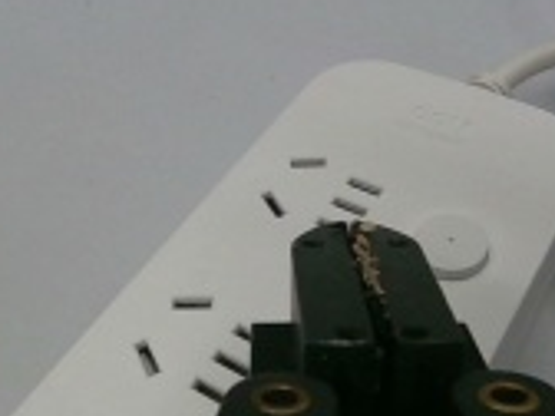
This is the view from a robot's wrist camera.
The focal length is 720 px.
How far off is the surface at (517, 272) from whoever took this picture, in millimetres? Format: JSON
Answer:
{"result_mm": 133}
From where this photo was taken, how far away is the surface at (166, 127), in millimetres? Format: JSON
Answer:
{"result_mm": 218}
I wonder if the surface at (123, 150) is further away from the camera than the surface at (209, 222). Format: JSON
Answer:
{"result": true}
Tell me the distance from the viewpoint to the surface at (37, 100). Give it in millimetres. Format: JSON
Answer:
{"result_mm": 233}
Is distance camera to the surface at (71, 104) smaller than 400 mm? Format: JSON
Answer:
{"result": true}
